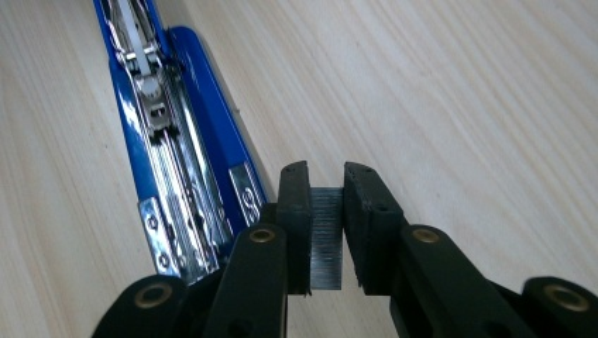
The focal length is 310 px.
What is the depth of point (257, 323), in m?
0.048
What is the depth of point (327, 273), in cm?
9.5
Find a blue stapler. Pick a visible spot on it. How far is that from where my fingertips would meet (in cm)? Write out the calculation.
Where the fingertips would meet: pixel (322, 186), depth: about 11.2 cm
Blue stapler: pixel (200, 189), depth: about 13.6 cm
Forward = object depth - fingertip depth = 13.6 - 11.2 = 2.4 cm
Right of the fingertips: about -5.2 cm
Down from the fingertips: about 0.3 cm
Distance = sqrt(forward^2 + right^2 + down^2) = sqrt(2.4^2 + (-5.2)^2 + 0.3^2) = 5.7 cm
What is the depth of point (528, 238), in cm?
14.9
